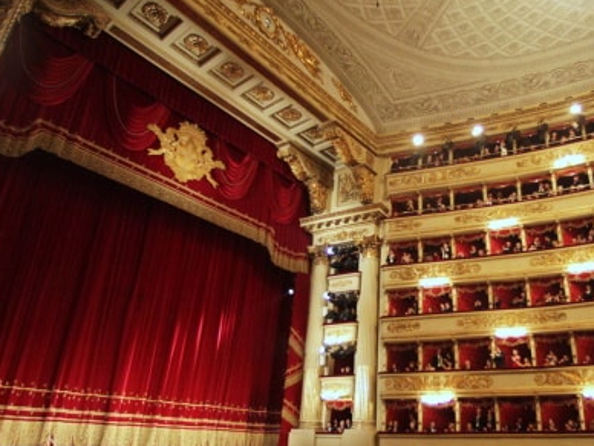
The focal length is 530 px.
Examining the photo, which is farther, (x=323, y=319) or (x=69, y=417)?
(x=323, y=319)

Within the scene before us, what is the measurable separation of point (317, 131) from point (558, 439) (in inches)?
443

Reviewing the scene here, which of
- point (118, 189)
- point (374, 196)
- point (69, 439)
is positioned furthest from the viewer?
point (374, 196)

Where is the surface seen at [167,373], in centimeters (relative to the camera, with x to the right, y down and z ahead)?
(-319, 392, 1449)

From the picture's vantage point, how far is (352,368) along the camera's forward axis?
1603 cm

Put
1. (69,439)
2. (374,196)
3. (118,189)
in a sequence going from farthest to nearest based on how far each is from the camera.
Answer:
(374,196), (118,189), (69,439)

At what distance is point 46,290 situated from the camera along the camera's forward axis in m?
13.1

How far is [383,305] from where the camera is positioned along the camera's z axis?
53.8 ft

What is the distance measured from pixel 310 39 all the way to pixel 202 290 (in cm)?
821

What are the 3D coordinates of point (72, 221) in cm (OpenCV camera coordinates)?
(-514, 0, 1392)

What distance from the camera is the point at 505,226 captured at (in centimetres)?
1549

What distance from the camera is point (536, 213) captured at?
15056 mm

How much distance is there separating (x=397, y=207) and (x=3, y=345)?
1138 centimetres

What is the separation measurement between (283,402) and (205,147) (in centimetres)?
774

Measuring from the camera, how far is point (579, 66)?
1537 cm

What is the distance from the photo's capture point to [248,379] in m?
16.3

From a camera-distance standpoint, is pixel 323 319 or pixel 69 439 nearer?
pixel 69 439

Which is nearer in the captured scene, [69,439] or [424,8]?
[69,439]

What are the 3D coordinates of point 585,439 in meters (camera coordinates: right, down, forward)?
(7.09, 5.33, 11.67)

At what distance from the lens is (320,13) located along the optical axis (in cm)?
1598

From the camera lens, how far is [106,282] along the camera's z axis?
14.1 meters

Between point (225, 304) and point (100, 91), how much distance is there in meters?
6.67

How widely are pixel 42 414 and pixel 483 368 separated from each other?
10631mm
